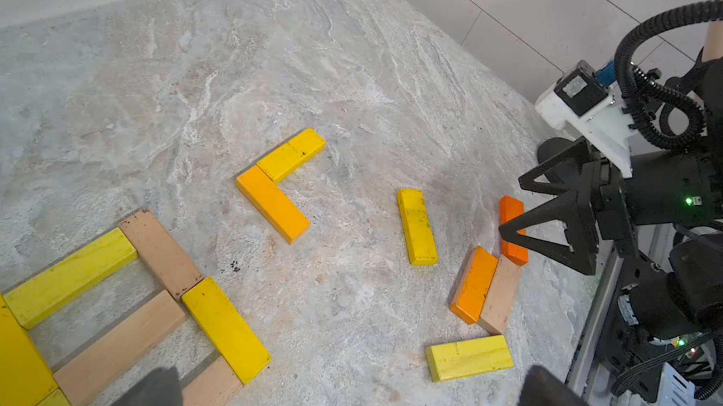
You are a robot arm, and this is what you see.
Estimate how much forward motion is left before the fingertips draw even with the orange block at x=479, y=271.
Still 25.7 cm.
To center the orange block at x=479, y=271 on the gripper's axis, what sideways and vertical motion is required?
Move 15.0 cm to the right and 19.2 cm down.
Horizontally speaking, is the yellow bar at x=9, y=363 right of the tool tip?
No.
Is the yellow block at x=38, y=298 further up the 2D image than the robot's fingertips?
Yes.
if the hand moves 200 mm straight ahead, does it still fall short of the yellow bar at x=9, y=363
No.
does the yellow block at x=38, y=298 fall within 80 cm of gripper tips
Yes.
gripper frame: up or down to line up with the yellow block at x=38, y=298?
You'd move down.
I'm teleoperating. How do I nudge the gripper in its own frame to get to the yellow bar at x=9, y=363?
Using the gripper's own axes, the move from the fingertips to the yellow bar at x=9, y=363 is 24.1 cm to the left, 13.9 cm down and 10.8 cm forward.
